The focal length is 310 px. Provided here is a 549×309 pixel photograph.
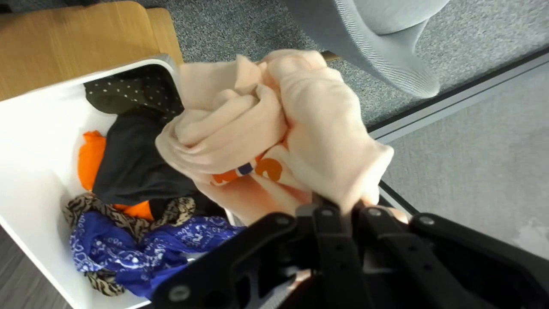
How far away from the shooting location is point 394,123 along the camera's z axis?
144.4cm

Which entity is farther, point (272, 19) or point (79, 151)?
point (272, 19)

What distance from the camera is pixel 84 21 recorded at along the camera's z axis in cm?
48.5

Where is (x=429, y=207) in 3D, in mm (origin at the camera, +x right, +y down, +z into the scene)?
(866, 290, 1770)

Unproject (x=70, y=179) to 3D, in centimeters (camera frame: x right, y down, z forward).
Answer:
(-37.5, 4.3, 57.5)

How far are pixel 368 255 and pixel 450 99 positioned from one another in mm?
1586

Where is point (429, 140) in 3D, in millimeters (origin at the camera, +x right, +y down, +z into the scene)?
(769, -79, 1572)

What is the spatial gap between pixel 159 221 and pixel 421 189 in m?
1.499

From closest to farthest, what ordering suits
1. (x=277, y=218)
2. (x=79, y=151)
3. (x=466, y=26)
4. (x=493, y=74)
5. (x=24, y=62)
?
1. (x=277, y=218)
2. (x=24, y=62)
3. (x=79, y=151)
4. (x=466, y=26)
5. (x=493, y=74)

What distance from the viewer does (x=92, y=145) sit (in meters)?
0.539

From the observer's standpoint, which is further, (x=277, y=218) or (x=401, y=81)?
(x=401, y=81)

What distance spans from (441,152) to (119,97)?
1.585 m

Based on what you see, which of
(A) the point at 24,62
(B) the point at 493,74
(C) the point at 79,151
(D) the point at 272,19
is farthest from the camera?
(B) the point at 493,74

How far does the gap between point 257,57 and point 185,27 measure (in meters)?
0.282

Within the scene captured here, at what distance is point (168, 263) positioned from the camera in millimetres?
572

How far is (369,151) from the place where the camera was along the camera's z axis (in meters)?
0.152

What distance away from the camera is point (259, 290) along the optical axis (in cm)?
11.2

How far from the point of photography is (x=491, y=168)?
1.753 m

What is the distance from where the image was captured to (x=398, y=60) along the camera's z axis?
0.556 meters

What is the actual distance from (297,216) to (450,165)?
1.787 meters

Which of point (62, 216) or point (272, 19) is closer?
point (62, 216)

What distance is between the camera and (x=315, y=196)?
0.153 m

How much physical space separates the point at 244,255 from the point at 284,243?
21 mm
